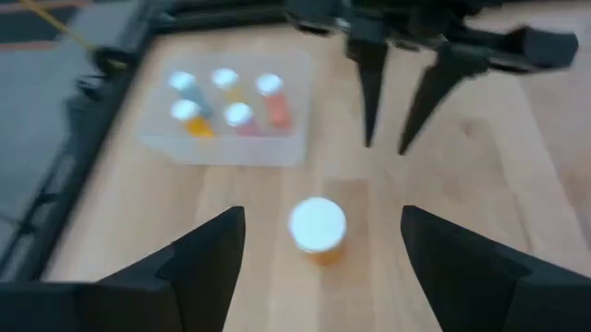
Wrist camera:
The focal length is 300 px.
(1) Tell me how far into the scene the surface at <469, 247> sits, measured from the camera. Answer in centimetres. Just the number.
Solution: 7.2
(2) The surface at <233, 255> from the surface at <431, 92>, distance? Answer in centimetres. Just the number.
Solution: 17.7
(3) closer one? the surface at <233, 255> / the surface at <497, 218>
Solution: surface at <233, 255>
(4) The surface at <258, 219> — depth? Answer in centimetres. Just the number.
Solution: 31.8
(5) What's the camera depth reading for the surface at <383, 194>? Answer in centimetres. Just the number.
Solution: 31.0
